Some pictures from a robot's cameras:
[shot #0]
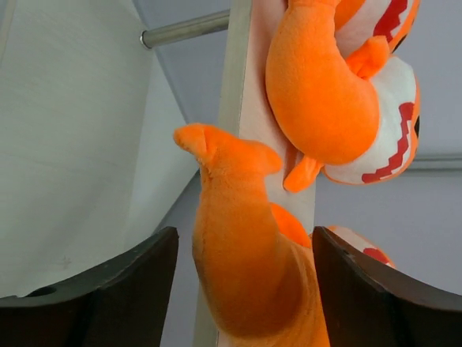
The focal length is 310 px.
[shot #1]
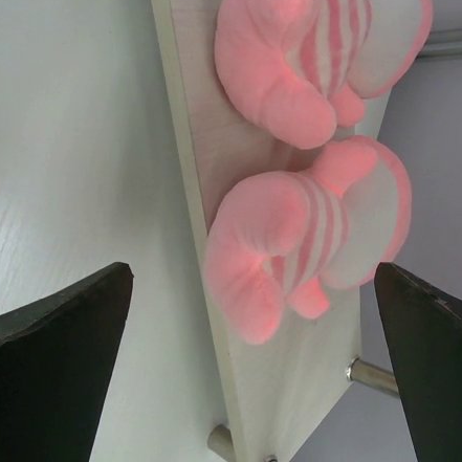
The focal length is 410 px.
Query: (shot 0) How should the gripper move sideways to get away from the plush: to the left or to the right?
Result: Left
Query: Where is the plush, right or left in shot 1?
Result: Right
